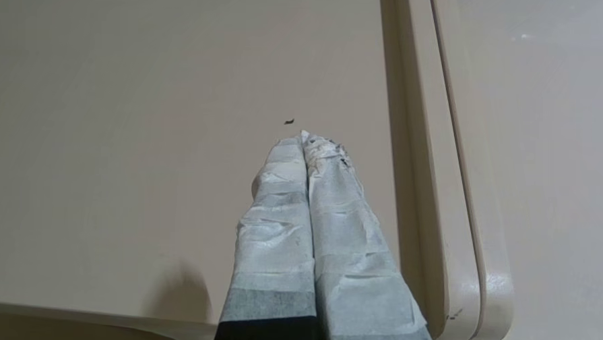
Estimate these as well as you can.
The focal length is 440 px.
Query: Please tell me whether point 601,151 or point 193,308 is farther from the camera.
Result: point 601,151
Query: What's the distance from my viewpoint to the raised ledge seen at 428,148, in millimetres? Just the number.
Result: 256
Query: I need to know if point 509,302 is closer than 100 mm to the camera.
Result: no
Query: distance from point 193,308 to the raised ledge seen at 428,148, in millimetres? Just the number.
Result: 158
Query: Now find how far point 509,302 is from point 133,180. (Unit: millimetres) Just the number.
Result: 210
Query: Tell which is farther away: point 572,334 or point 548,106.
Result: point 548,106
